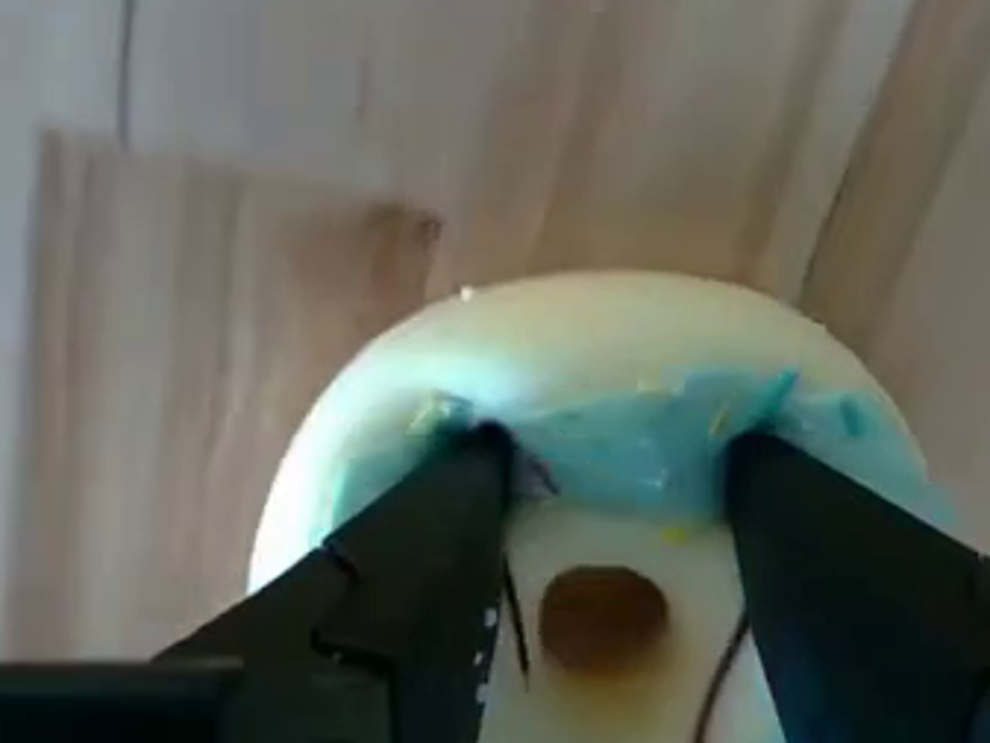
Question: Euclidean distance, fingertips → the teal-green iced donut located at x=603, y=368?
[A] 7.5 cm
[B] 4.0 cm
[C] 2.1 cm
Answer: [C]

